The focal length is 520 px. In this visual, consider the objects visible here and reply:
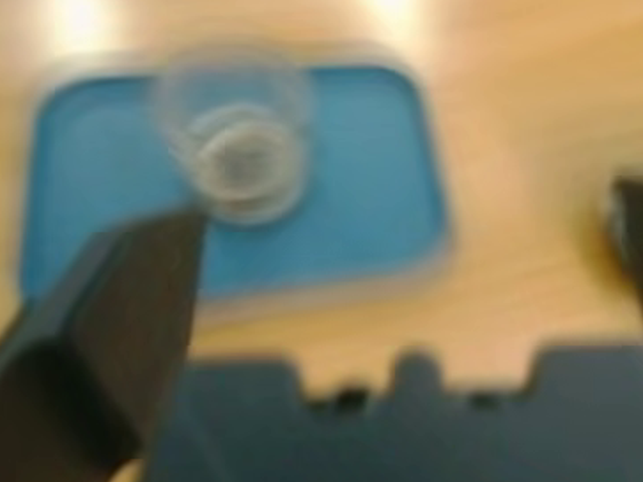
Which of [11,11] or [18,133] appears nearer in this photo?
[18,133]

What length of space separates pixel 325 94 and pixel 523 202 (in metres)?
0.151

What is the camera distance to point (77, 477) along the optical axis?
0.270 feet

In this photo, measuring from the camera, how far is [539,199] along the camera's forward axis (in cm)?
32.9

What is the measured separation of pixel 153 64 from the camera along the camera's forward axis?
0.369m

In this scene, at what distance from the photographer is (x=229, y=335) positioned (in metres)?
0.298

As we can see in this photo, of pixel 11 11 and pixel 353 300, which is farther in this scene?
pixel 11 11

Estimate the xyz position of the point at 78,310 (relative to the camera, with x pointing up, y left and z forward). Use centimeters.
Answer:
(-1.0, 3.4, 8.0)

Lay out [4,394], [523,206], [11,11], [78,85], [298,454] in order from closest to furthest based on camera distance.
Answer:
1. [298,454]
2. [4,394]
3. [523,206]
4. [78,85]
5. [11,11]

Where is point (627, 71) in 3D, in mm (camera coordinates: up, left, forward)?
(130, -233, 371)

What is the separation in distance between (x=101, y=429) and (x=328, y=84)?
1.014 feet

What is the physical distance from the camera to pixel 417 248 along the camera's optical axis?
314mm

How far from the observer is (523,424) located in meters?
0.048

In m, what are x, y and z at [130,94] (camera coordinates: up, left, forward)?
(0.093, 0.120, 0.358)

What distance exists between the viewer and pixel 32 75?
0.365 metres

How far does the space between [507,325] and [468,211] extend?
0.076 metres

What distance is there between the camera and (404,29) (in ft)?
1.261

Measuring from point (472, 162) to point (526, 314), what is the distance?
10.7 cm

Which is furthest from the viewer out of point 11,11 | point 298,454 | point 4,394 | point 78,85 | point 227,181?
point 11,11

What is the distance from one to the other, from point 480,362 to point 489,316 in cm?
2.8

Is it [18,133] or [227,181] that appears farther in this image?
[18,133]

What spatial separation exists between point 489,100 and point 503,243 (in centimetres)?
11.1

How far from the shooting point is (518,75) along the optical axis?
14.54 inches
